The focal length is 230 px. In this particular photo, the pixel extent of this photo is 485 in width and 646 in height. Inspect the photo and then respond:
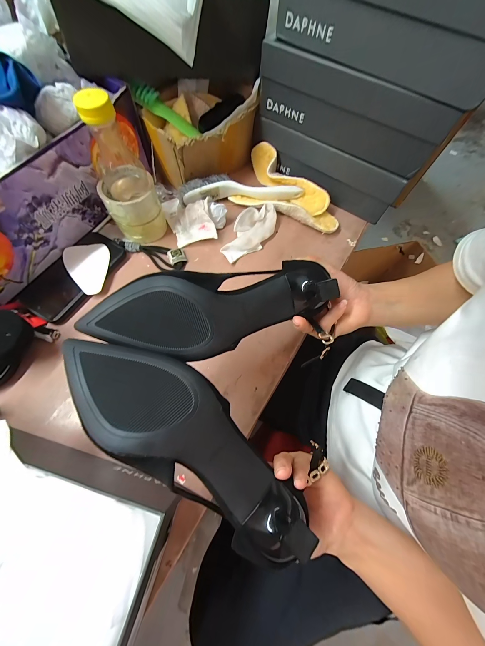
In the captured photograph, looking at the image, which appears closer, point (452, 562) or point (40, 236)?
point (452, 562)

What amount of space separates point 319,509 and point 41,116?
1.882 ft

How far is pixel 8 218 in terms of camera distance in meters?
0.310

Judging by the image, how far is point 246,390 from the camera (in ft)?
1.122

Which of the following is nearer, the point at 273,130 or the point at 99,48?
the point at 99,48

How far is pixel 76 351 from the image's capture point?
182 millimetres

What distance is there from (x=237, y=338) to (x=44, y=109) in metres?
0.396

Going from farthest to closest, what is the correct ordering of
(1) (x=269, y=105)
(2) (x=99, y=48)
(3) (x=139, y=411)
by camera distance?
1. (1) (x=269, y=105)
2. (2) (x=99, y=48)
3. (3) (x=139, y=411)

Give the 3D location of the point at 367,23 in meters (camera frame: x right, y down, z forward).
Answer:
(0.151, -0.362, 0.284)

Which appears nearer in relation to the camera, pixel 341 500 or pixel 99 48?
pixel 341 500

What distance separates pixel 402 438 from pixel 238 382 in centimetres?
20.0

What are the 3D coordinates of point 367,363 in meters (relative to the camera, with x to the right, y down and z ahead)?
(0.193, 0.063, 0.361)

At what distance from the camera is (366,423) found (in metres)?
0.312

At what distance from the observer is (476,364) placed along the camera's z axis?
0.186 m

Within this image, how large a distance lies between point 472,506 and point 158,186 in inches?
22.28

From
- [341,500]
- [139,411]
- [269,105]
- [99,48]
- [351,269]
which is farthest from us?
[351,269]

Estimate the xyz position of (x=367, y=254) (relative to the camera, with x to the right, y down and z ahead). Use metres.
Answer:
(0.470, -0.258, 0.883)

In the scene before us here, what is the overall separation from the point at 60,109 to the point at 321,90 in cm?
36.9

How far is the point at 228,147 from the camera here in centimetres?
43.1

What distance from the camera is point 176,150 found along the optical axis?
0.395m

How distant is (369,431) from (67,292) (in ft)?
1.601

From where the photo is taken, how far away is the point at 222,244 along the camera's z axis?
43.4 centimetres

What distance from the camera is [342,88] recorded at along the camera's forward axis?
338mm
